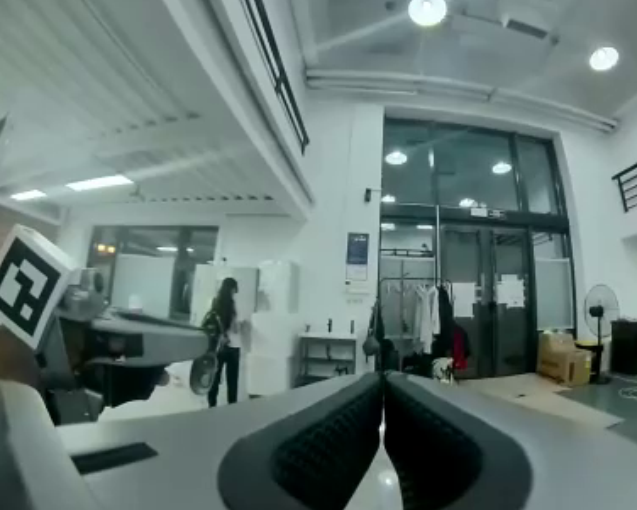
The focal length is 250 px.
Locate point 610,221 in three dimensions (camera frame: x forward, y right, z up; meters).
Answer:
(2.933, 5.588, 0.666)

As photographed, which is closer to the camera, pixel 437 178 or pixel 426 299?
pixel 426 299

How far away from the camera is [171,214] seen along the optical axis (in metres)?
4.482

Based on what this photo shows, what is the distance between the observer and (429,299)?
317.0 centimetres

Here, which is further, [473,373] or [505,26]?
[473,373]

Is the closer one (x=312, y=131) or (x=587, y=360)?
(x=587, y=360)

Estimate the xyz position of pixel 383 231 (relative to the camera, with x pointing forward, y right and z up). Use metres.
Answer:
(3.997, 1.033, 0.381)

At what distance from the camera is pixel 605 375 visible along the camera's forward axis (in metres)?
2.199

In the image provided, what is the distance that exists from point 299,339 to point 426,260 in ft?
7.395

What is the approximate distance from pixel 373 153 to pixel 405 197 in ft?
3.032

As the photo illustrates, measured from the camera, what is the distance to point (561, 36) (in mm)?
2174

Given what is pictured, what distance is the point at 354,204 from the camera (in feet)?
12.569

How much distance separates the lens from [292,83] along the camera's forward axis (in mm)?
3530

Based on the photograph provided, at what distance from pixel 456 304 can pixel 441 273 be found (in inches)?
21.92

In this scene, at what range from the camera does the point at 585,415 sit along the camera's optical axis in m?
1.464

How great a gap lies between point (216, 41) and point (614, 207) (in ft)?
22.096

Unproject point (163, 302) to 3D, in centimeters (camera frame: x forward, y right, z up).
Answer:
(439.3, -276.2, -82.1)

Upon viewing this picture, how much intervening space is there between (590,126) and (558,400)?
5720 mm

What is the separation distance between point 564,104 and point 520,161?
157.3cm

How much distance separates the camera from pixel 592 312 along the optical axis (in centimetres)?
241.7

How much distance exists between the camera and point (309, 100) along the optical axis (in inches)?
171.44
